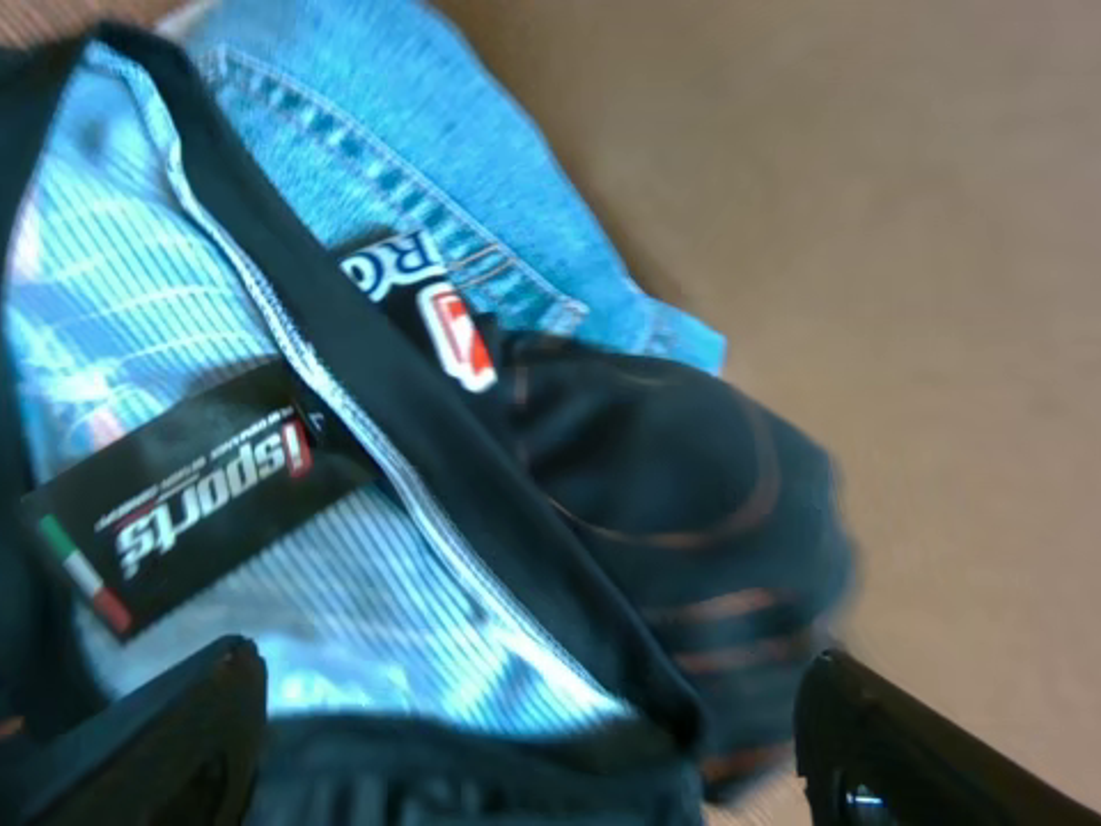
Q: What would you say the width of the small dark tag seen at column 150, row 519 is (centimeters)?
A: 2.9
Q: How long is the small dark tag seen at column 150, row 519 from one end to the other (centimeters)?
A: 5.0
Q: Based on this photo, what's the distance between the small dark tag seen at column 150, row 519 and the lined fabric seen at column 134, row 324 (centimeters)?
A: 3.5
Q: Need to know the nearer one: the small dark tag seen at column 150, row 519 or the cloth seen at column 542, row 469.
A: small dark tag
